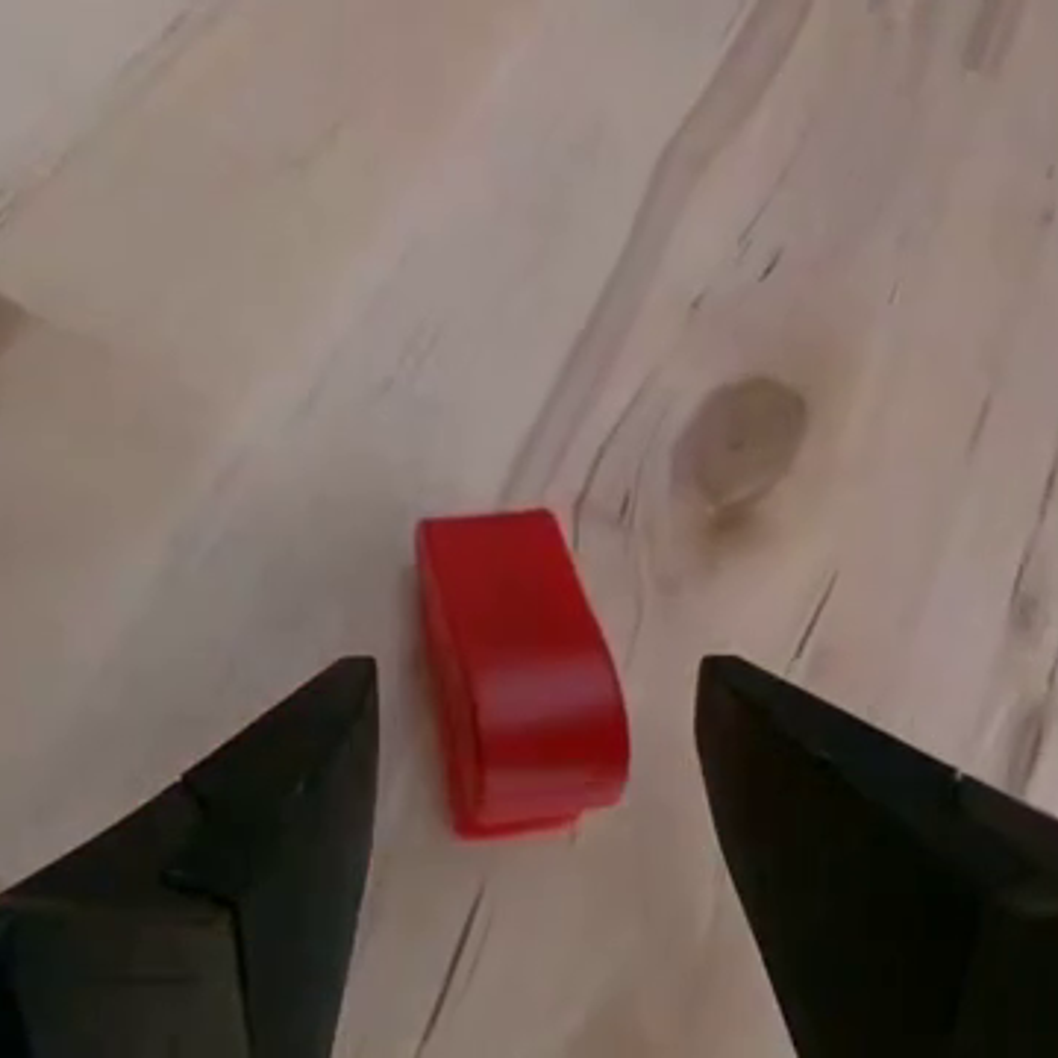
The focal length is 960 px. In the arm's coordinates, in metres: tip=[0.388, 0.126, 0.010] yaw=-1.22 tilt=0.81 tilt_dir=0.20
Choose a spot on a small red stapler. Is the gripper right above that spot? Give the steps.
Small red stapler: at (518, 668)
Going straight down, the gripper lands at: (555, 689)
Error right in the image ~ -0.006 m
Error up in the image ~ 0.001 m
Image right, in the arm's axes = (cos(yaw), sin(yaw)) = (cos(-1.22), sin(-1.22)) = (0.344, -0.939)
Image up, in the arm's axes = (-sin(yaw), cos(yaw)) = (0.939, 0.344)
Move = error right * image right + error up * image up = -0.006 * (0.344, -0.939) + 0.001 * (0.939, 0.344) = (-0.001, 0.006) m
New position = tip + move = (0.388, 0.126) + (-0.001, 0.006) = (0.387, 0.132) m
Distance to move = sqrt((-0.001)**2 + 0.006**2) = 0.006 m
Lined up (within 0.02 m)? 0.006 < 0.02, so yes
